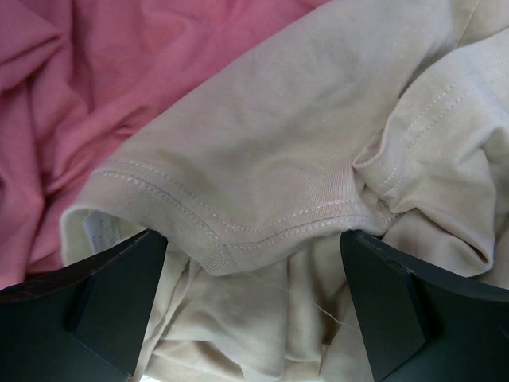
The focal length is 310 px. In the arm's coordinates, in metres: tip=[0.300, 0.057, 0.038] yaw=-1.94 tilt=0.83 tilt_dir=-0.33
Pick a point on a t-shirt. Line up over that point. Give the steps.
T-shirt: pixel (262, 134)
Spot straight below the gripper: (251, 233)
Offset right in the image ≈ 0.005 m
Offset up in the image ≈ 0.045 m
Image right, in the arm's axes = (cos(yaw), sin(yaw)) = (cos(-1.94), sin(-1.94)) = (-0.361, -0.933)
Image up, in the arm's axes = (-sin(yaw), cos(yaw)) = (0.933, -0.361)
Move = offset right × image right + offset up × image up = 0.005 × (-0.361, -0.933) + 0.045 × (0.933, -0.361) = (0.040, -0.021) m
Goal = tip + move = (0.300, 0.057) + (0.040, -0.021) = (0.340, 0.036) m
Distance to move = √(0.040² + (-0.021)²) = 0.045 m
Already lined up (within 0.02 m)? 0.045 ≥ 0.02, so no
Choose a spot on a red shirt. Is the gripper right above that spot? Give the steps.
Red shirt: pixel (87, 72)
Spot straight below the gripper: (251, 233)
Offset right in the image ≈ -0.095 m
Offset up in the image ≈ 0.089 m
Image right, in the arm's axes = (cos(yaw), sin(yaw)) = (cos(-1.94), sin(-1.94)) = (-0.361, -0.933)
Image up, in the arm's axes = (-sin(yaw), cos(yaw)) = (0.933, -0.361)
Move = offset right × image right + offset up × image up = -0.095 × (-0.361, -0.933) + 0.089 × (0.933, -0.361) = (0.117, 0.057) m
Goal = tip + move = (0.300, 0.057) + (0.117, 0.057) = (0.417, 0.114) m
Distance to move = √(0.117² + 0.057²) = 0.130 m
Lined up (within 0.02 m)? 0.130 ≥ 0.02, so no
